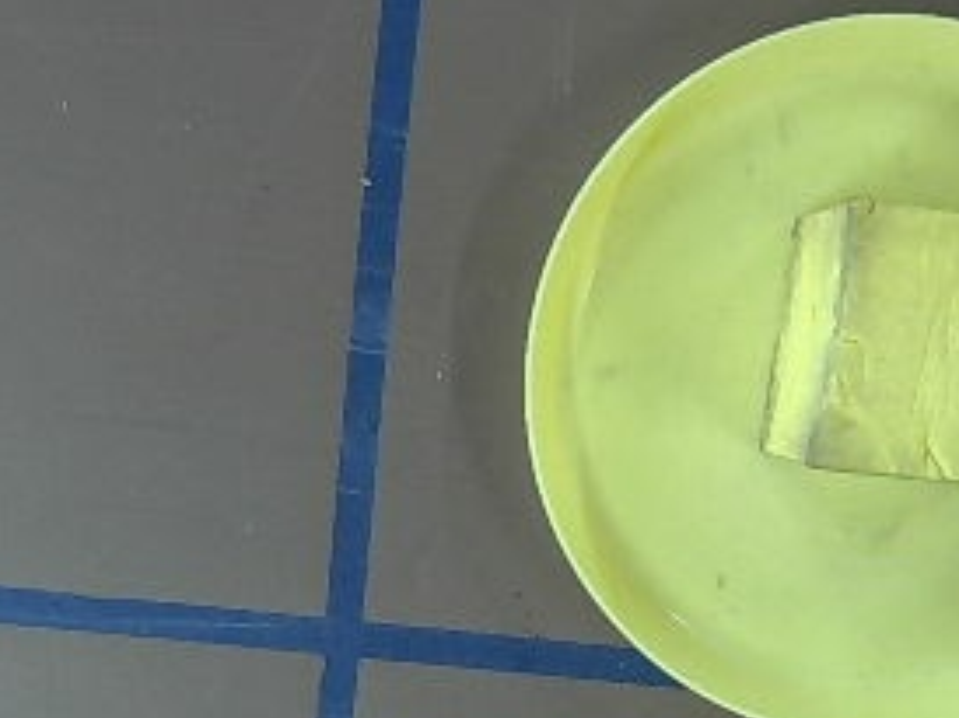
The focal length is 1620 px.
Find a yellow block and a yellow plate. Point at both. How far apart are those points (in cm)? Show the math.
Yellow block: pixel (922, 366), depth ≈ 36.9 cm
Yellow plate: pixel (838, 604), depth ≈ 43.5 cm
Difference in the image plane ≈ 5.7 cm
Depth difference = 43.5 - 36.9 = 6.6 cm
Total distance = √(difference in the image plane² + depth difference²) = √(5.7² + 6.6²) = 8.7 cm
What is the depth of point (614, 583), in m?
0.421
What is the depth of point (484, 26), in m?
0.416
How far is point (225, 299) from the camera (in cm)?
42.1
